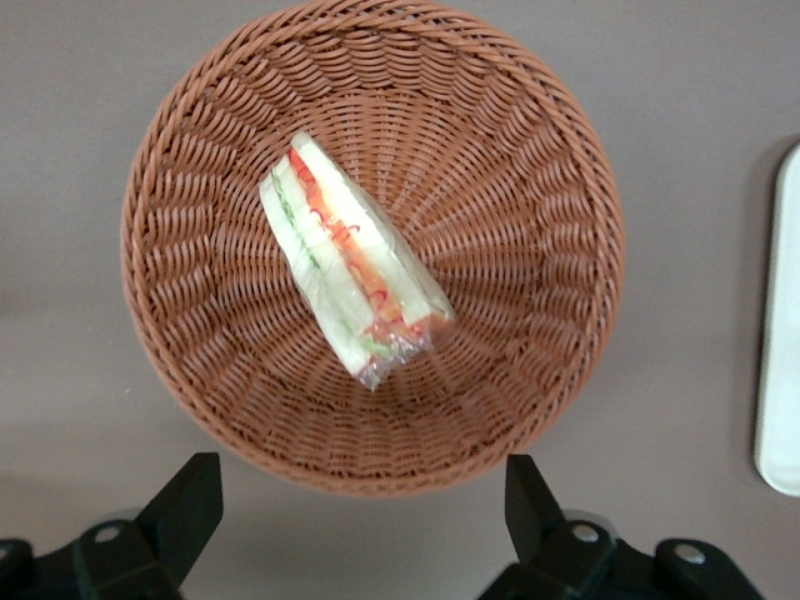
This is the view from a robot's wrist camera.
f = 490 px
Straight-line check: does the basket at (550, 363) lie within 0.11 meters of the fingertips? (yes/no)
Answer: no
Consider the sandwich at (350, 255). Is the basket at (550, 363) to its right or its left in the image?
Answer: right
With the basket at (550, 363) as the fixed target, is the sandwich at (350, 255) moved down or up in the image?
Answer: down
